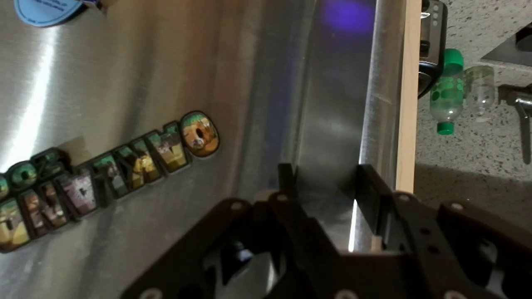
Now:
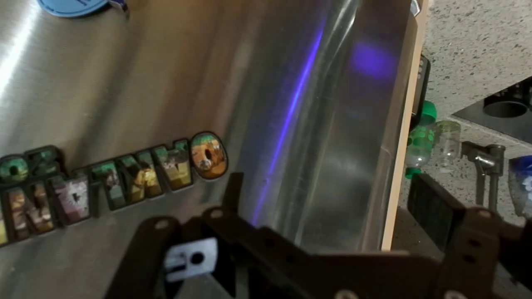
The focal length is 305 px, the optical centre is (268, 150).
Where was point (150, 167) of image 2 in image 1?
[146, 154]
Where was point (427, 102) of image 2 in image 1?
[451, 50]
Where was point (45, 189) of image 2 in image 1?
[54, 188]
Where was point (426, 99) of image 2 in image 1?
[449, 46]
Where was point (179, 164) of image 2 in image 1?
[173, 147]
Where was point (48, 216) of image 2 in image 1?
[61, 212]
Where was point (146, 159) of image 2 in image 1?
[141, 146]
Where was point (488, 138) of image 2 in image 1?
[527, 77]
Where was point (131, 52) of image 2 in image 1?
[112, 47]
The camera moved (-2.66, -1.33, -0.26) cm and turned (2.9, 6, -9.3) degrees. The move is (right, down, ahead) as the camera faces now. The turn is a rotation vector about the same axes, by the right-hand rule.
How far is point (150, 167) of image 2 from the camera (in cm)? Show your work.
Same point in image 1: (146, 154)
Lens distortion: small
With the camera's turn undone = (146, 154) rotated by (-2.9, -6, 9.3) degrees = (107, 147)
Parallax in x = 107 - 150 = -43 px
Pixels from centre = 107 - 268 = -161 px
Depth = (focal length * move right - pixels from centre * move ahead) / parallax = (305 * (-2.66) - (-161) * (-0.26)) / (-43) = (-811.3 - 41.86) / (-43) = -853.16 / (-43) = 19.8 cm
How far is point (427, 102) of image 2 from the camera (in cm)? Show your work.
Same point in image 1: (451, 50)
Lens distortion: small
With the camera's turn undone = (451, 50) rotated by (-2.9, -6, 9.3) degrees = (420, 98)
Parallax in x = 420 - 427 = -7 px, too small to triangulate
Depth by eye ~ 101.9 cm
